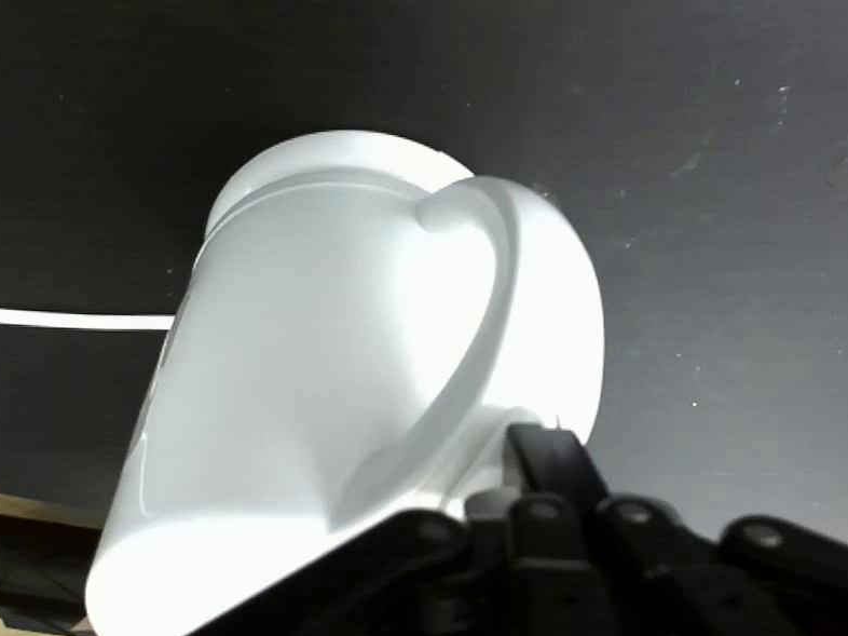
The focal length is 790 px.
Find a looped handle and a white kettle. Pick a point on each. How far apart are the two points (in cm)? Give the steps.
Looped handle: at (557, 297), depth ≈ 19.5 cm
White kettle: at (278, 367), depth ≈ 21.4 cm
Difference across the image ≈ 7.3 cm
Depth difference = 21.4 − 19.5 = 1.9 cm
Straight-line distance = √(difference across the image² + depth difference²) = √(7.3² + 1.9²) = 7.5 cm
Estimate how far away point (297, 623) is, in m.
0.099
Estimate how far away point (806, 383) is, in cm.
38.2
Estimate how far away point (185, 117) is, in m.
0.305
